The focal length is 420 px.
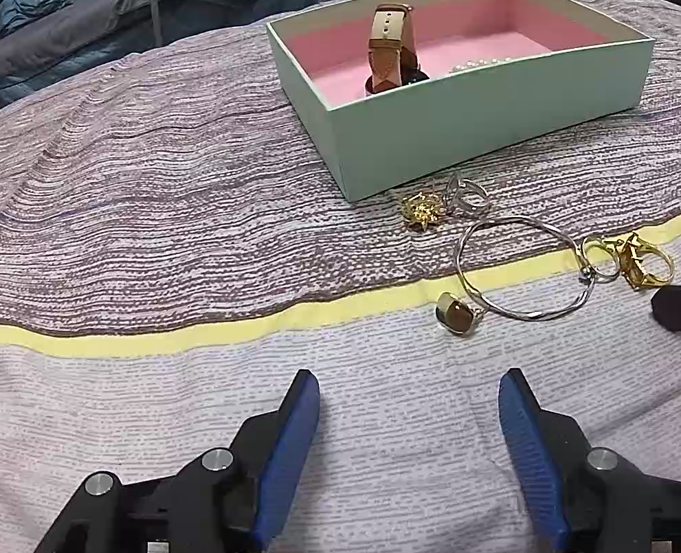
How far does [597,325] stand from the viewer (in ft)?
0.41

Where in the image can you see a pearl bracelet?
(481, 64)

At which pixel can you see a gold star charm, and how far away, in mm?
(422, 210), 171 mm

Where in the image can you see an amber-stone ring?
[455,313]

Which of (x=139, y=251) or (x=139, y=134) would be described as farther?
(x=139, y=134)

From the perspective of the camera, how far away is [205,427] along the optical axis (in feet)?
0.41

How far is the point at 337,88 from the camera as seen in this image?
0.26 metres

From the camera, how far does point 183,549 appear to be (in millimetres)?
55

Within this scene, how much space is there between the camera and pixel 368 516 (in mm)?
98

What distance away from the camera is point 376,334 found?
0.14 metres

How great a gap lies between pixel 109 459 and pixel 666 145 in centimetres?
30.0

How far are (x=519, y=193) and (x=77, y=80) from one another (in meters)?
0.48

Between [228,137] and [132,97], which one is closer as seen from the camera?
[228,137]

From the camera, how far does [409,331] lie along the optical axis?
0.14 meters

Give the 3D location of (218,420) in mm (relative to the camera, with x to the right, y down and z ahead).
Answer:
(-41, 46, 127)

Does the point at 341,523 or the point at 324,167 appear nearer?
the point at 341,523

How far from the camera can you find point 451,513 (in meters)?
0.10

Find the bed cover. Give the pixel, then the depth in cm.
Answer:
[134,210], 20.5 cm

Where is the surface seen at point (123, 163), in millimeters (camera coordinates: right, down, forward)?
(-140, -69, 235)

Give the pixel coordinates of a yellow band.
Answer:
[134, 341]

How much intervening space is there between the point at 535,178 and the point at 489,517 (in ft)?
0.48

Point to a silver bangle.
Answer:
[523, 268]

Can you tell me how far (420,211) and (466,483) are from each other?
109mm
